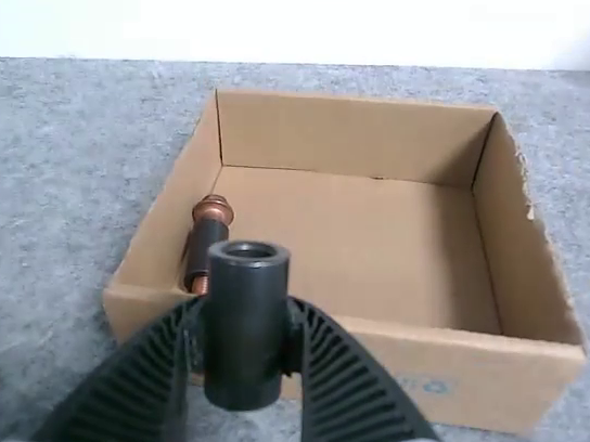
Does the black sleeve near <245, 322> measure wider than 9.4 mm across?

Yes

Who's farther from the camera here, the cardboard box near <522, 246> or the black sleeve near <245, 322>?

cardboard box

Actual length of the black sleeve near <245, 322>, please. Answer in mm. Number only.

40

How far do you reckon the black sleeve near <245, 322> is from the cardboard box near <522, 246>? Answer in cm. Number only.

13.9

